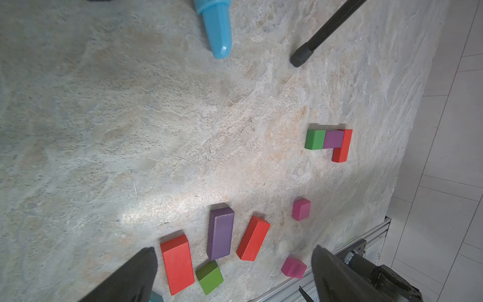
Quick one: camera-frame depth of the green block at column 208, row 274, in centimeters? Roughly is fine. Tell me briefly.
Close to 22 cm.
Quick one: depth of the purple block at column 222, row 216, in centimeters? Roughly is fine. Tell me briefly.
Close to 21 cm.
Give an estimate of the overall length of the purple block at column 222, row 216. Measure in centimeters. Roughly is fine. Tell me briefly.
Estimated 6 cm.
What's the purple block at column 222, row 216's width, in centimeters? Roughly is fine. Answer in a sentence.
I'd put it at 3 cm.
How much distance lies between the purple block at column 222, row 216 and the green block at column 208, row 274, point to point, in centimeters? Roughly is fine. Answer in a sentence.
I get 7 cm.
